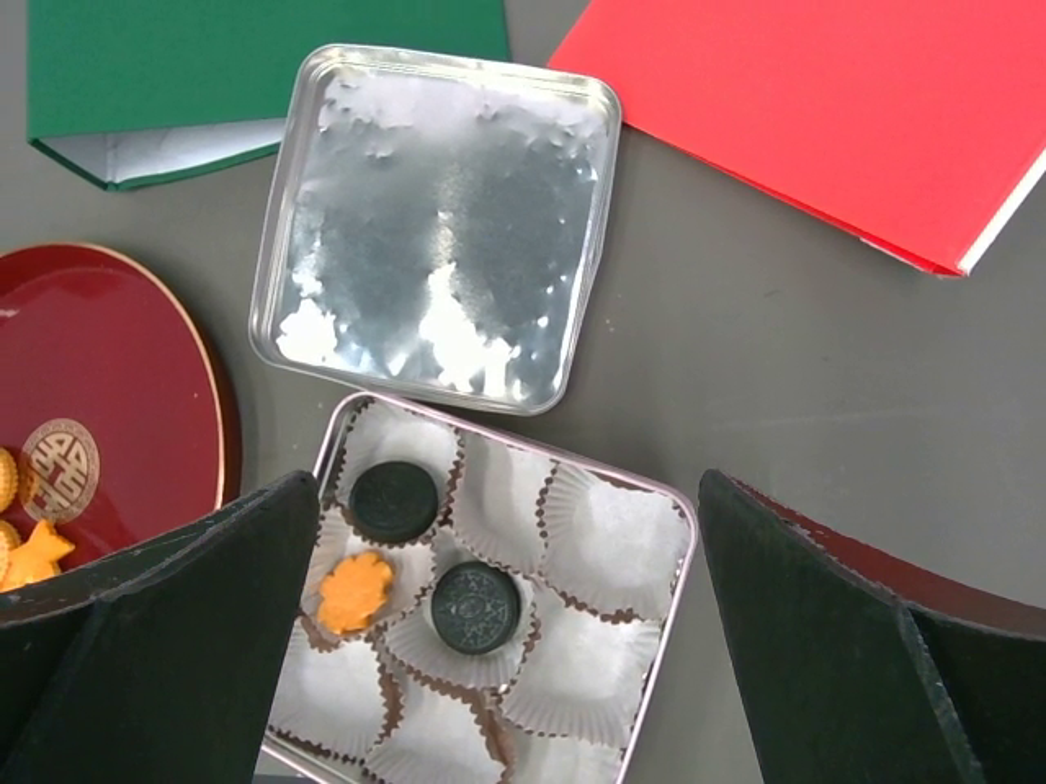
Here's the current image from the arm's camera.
[request] How much is the distance from the tin lid near (442, 196) to the orange flower near (353, 592), in centimeters? No need to be exact. Number only.
[reply] 22
[request] Measured side to side, is the orange flower near (353, 592) larger than 10 cm?
[reply] No
